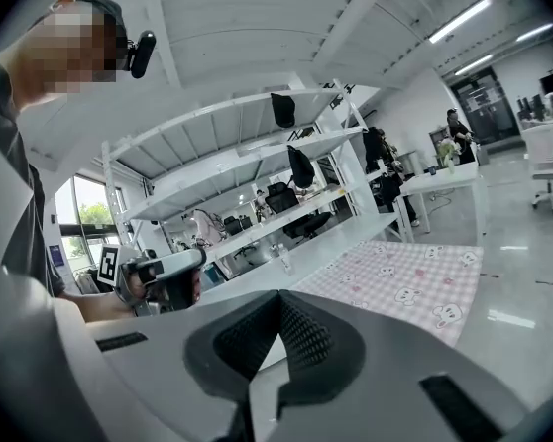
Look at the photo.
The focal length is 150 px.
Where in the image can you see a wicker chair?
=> I can't answer that: there isn't a wicker chair in the photo.
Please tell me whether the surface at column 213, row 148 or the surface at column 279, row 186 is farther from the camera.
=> The surface at column 279, row 186
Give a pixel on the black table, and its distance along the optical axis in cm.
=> No black table in view, so I can't say.
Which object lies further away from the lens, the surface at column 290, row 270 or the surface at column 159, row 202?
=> The surface at column 290, row 270
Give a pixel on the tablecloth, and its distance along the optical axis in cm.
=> column 408, row 276, 44.2 centimetres
